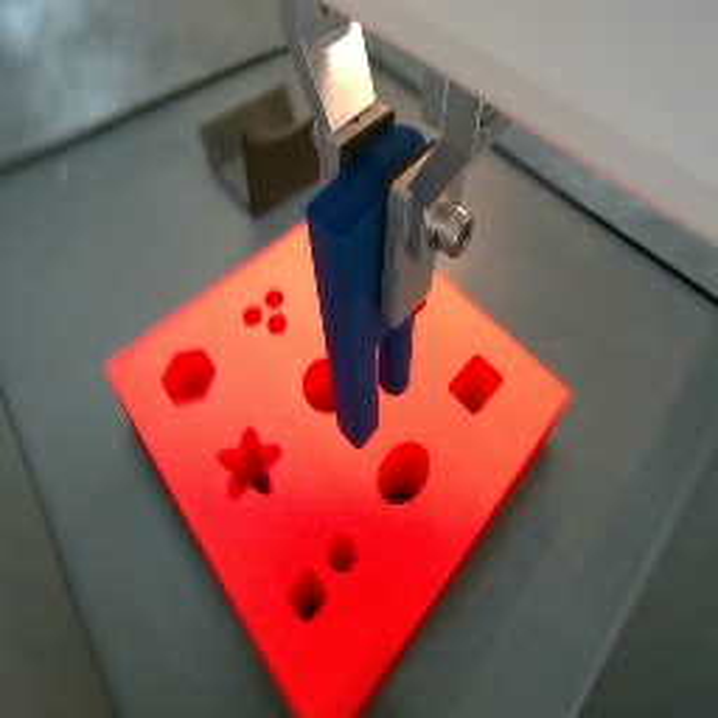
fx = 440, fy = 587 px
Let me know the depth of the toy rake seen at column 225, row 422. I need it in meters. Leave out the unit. can't see any toy rake
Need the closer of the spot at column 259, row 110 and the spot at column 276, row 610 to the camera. spot at column 276, row 610
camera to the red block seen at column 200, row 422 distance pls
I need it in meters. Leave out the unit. 0.281
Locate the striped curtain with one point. no striped curtain visible
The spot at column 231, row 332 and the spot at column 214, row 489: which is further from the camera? spot at column 231, row 332
